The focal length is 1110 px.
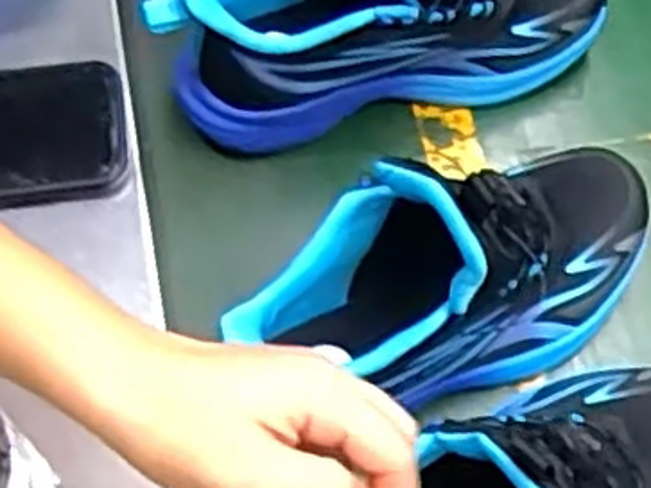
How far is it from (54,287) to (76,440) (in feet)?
0.661

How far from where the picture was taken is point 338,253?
20.20 inches

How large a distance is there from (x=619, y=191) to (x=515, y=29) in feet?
0.360

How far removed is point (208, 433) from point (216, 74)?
10.83 inches

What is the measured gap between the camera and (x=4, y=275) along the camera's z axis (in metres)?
0.360

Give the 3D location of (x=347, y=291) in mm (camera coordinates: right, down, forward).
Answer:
(11, 24, 553)

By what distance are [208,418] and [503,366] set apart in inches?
9.27

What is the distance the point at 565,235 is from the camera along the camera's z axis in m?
0.536

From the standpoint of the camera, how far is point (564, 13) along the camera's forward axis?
61.2 cm

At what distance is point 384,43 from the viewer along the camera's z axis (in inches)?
22.33

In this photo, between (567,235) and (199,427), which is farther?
(567,235)

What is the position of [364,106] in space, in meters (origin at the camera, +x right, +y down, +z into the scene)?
(0.022, -0.078, 0.625)

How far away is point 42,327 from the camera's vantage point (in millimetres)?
354

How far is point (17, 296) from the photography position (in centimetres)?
35.7

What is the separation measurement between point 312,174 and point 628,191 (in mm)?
172

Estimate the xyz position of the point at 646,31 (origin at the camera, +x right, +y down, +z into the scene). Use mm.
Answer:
(193, -128, 659)

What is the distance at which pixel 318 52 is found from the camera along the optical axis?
554mm

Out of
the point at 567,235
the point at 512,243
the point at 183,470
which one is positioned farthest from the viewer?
the point at 567,235

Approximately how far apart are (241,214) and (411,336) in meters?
0.164

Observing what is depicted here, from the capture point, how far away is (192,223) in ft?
1.981

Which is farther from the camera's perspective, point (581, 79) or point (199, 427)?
point (581, 79)

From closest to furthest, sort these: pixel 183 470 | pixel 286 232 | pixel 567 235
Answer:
1. pixel 183 470
2. pixel 567 235
3. pixel 286 232

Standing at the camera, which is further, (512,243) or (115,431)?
(512,243)
